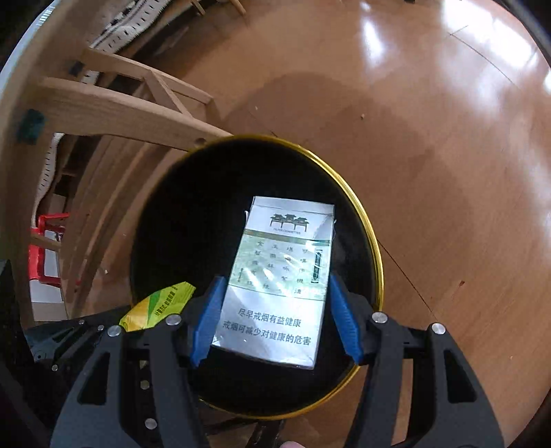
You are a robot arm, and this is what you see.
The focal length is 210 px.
[INFO] foreground pick, pixel (448, 159) vs pixel (294, 109): pixel (448, 159)
[INFO] pixel (423, 161) camera distance: 0.339 meters
[INFO] pixel (274, 225) camera distance: 0.137 meters
